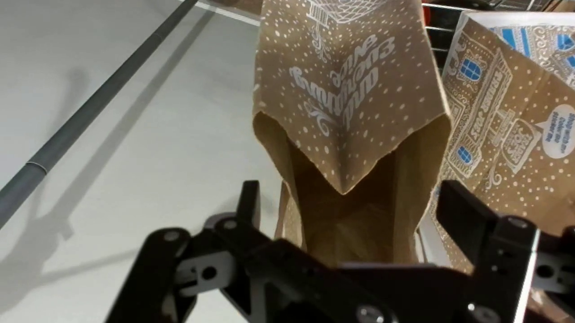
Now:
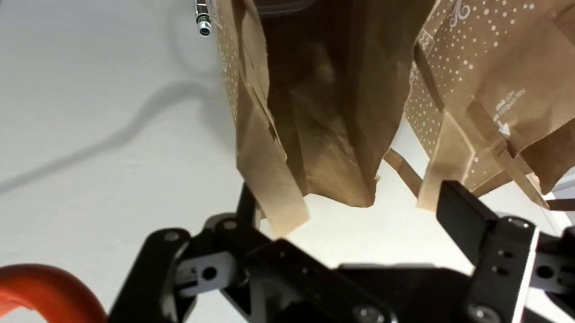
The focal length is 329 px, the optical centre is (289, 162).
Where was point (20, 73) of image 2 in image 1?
[136, 173]
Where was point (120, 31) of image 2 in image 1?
[213, 147]
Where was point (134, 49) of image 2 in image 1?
[220, 162]
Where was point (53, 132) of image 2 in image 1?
[145, 223]
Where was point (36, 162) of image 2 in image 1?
[127, 246]
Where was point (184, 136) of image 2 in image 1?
hidden
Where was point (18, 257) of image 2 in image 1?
out of view
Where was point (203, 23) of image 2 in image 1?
hidden
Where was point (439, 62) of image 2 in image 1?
hidden
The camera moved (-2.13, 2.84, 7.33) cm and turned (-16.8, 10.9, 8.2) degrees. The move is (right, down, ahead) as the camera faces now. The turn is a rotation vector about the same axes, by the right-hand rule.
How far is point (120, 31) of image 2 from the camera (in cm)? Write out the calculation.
In image 1: (213, 147)
Lens distortion: small
Without the rotation = (213, 147) rotated by (16.8, -10.9, -8.2) degrees = (127, 59)
Parallax in y = 59 - 31 = 28 px
Pixels from centre = 59 - 162 = -103 px
Depth = (focal length * move down - pixels from centre * move ahead) / parallax = (329 * 2.84 - (-103) * 7.33) / 28 = (934.36 - (-754.99)) / 28 = 1689.35 / 28 = 60.3 cm
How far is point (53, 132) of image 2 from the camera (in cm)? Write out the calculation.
In image 1: (145, 223)
Lens distortion: small
Without the rotation = (145, 223) rotated by (16.8, -10.9, -8.2) degrees = (71, 153)
Parallax in y = 153 - 132 = 21 px
Pixels from centre = 153 - 162 = -9 px
Depth = (focal length * move down - pixels from centre * move ahead) / parallax = (329 * 2.84 - (-9) * 7.33) / 21 = (934.36 - (-65.97)) / 21 = 1000.33 / 21 = 47.6 cm
